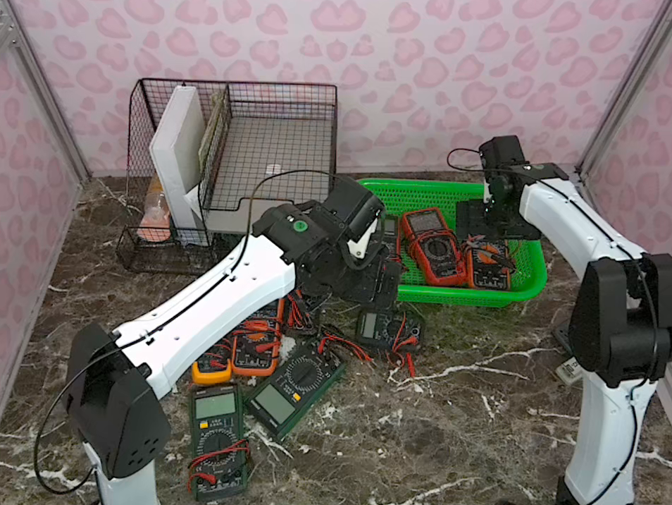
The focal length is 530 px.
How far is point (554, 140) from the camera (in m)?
1.214
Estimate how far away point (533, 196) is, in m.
0.700
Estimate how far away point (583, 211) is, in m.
0.649
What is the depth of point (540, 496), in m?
0.796
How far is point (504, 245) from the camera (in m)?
1.041
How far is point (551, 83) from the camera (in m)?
1.097
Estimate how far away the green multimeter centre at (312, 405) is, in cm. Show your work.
Edges: (280, 441), (344, 369)
Actual size ~ 15.6 cm
Size in the image = sqrt((344 - 280)**2 + (441 - 369)**2) = 96 px
Distance = focal length * actual size / size in the image = 530 * 15.6 / 96 = 86.1 cm
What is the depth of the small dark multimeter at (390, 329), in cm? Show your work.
Edges: (355, 323), (425, 335)
Actual size ~ 12.3 cm
Size in the image = sqrt((425 - 355)**2 + (335 - 323)**2) = 71 px
Distance = focal length * actual size / size in the image = 530 * 12.3 / 71 = 91.8 cm
